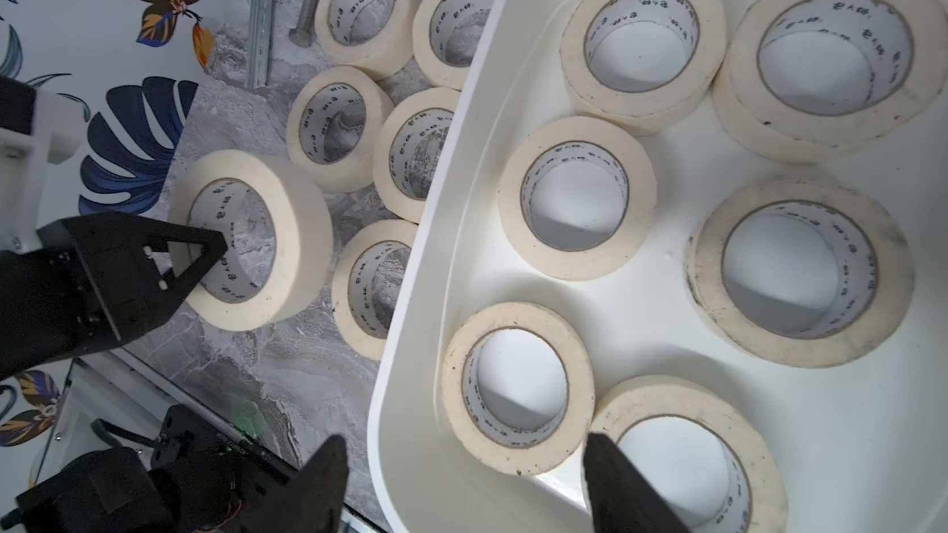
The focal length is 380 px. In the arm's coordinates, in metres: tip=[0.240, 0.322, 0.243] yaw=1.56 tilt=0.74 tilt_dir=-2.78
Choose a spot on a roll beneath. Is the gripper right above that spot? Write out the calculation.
Roll beneath: pixel (869, 7)
Spot straight below the gripper: (560, 370)
Error right in the image: about 0.216 m
Error up in the image: about 0.227 m
Image right, in the arm's axes = (cos(yaw), sin(yaw)) = (cos(1.56), sin(1.56)) = (0.011, 1.000)
Image up, in the arm's axes = (-sin(yaw), cos(yaw)) = (-1.000, 0.011)
Move = error right * image right + error up * image up = 0.216 * (0.011, 1.000) + 0.227 * (-1.000, 0.011) = (-0.225, 0.218) m
Goal = tip + move = (0.240, 0.322) + (-0.225, 0.218) = (0.015, 0.540) m
Length of the move = sqrt((-0.225)^2 + 0.218^2) = 0.313 m
Lined up (within 0.02 m)? 0.313 >= 0.02, so no
